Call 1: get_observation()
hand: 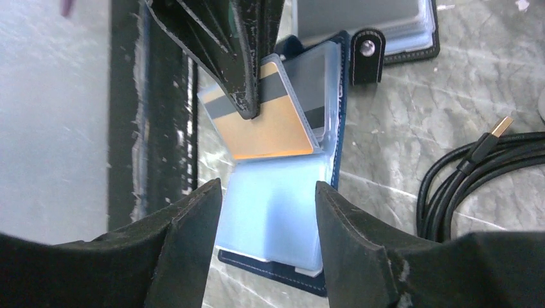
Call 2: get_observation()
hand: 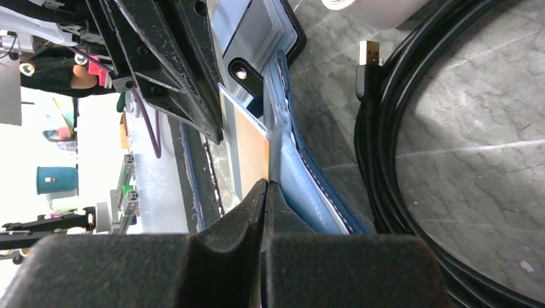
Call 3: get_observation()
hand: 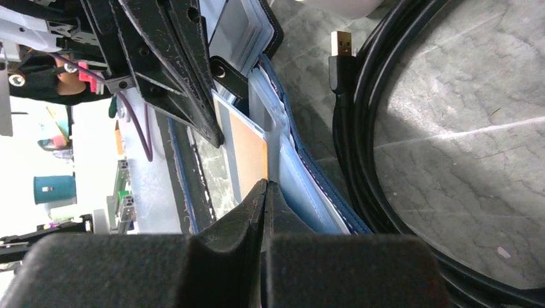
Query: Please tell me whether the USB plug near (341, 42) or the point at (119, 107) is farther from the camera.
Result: the point at (119, 107)
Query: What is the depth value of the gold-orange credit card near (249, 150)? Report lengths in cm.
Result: 14.6 centimeters
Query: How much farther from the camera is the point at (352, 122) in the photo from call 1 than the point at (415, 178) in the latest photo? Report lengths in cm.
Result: 8.0 centimeters
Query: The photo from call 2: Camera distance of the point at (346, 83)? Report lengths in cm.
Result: 18.2 centimeters
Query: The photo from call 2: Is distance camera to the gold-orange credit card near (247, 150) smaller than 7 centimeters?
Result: no
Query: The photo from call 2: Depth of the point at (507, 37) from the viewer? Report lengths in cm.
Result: 11.4 centimeters
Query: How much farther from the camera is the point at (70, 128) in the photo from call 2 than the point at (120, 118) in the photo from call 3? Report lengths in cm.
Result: 171.8 centimeters
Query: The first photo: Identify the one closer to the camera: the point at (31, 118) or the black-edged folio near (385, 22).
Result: the black-edged folio near (385, 22)
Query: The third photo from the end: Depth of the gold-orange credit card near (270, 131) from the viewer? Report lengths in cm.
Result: 16.7 centimeters
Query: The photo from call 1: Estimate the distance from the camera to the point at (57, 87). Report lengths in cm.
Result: 36.2 centimeters
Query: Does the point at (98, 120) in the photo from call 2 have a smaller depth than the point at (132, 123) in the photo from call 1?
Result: no
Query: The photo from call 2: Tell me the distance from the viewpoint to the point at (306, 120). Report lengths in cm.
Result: 21.3 centimeters
